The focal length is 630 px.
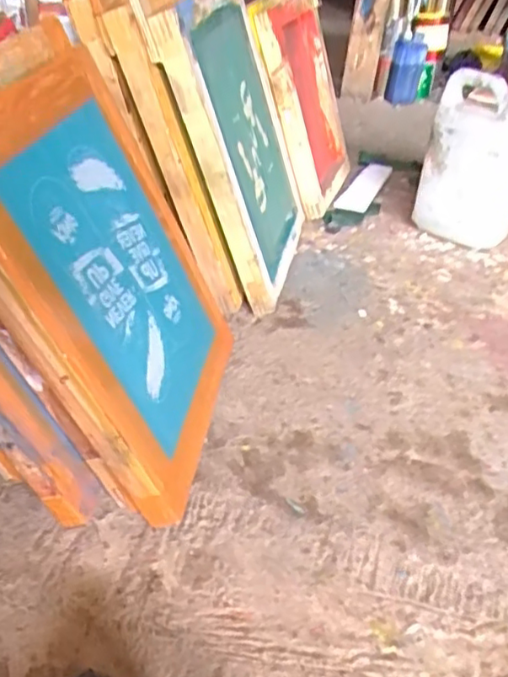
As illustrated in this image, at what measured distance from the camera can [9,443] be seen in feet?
2.027

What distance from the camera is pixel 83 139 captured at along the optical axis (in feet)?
2.198

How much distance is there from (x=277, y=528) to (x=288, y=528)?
1.3cm

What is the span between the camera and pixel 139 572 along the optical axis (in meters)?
0.654

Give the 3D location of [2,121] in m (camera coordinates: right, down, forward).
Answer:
(-0.238, -0.205, 0.596)

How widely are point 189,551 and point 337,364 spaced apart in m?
0.387

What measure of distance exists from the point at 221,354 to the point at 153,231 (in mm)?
208

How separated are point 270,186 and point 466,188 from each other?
0.386 meters

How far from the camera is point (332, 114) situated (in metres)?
1.423

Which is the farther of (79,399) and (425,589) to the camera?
(425,589)

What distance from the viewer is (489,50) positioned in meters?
2.130

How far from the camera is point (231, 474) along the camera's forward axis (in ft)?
2.528

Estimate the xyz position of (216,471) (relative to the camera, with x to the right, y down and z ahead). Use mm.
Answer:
(-47, 165, 772)

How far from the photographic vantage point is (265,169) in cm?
108.8

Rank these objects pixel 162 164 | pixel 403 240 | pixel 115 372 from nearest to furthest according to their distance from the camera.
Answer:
pixel 115 372 < pixel 162 164 < pixel 403 240

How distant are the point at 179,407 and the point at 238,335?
0.284 metres

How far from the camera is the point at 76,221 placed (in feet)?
2.112

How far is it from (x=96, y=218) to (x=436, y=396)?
0.535 metres

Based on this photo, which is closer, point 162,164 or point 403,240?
point 162,164

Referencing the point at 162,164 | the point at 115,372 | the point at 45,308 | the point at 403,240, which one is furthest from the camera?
the point at 403,240

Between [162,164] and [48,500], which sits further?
[162,164]

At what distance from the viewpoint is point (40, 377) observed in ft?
2.003

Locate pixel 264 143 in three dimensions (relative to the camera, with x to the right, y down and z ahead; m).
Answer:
(0.017, -0.335, 1.091)
